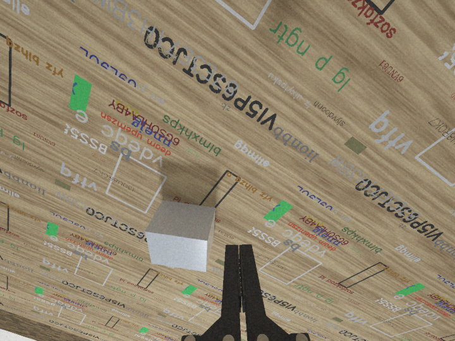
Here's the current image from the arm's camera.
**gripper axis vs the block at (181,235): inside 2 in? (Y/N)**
N

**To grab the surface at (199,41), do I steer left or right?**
Left

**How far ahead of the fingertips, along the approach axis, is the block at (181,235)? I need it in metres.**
0.060 m

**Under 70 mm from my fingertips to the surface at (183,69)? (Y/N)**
N

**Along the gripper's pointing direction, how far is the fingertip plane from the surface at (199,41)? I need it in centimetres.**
8.9 cm

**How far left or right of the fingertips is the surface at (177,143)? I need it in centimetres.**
Left by 5.4 cm

